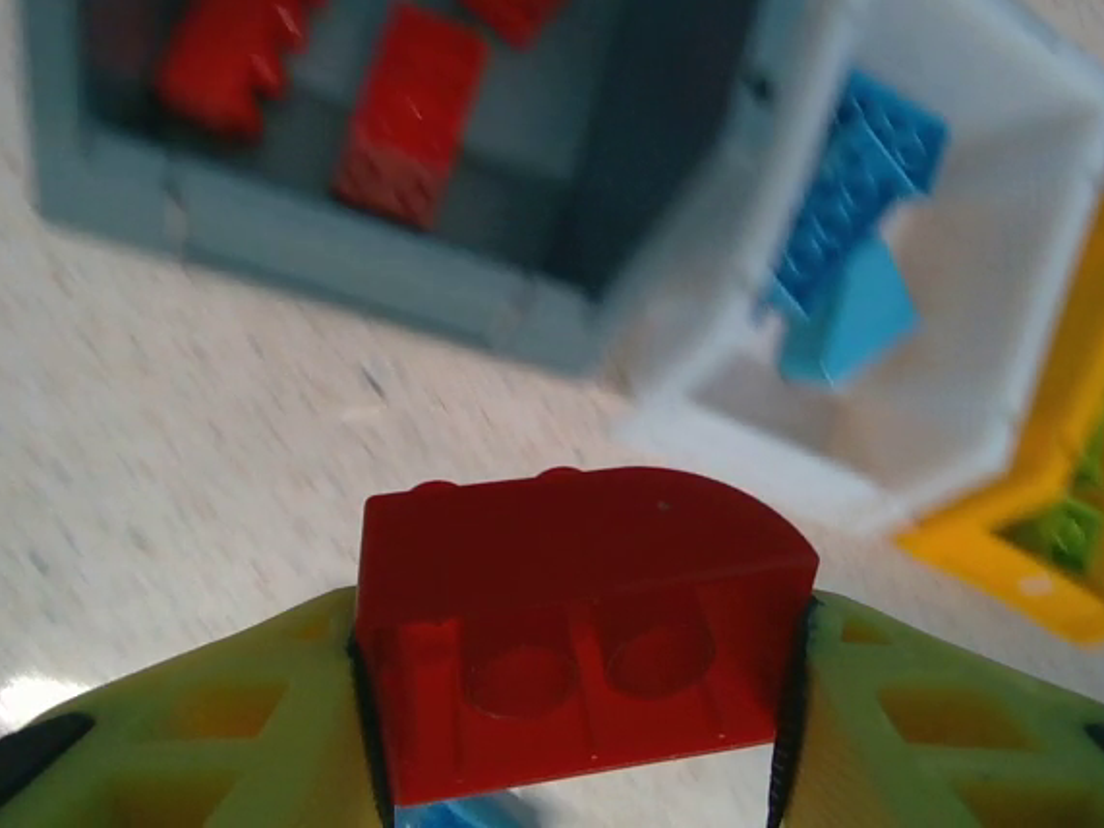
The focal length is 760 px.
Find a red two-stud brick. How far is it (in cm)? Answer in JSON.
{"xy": [424, 78], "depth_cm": 23.6}
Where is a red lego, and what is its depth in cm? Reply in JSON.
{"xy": [561, 623], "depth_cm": 7.9}
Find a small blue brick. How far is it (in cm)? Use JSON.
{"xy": [867, 314], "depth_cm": 28.1}
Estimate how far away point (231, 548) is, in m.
0.247
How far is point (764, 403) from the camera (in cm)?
30.8
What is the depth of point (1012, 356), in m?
0.252
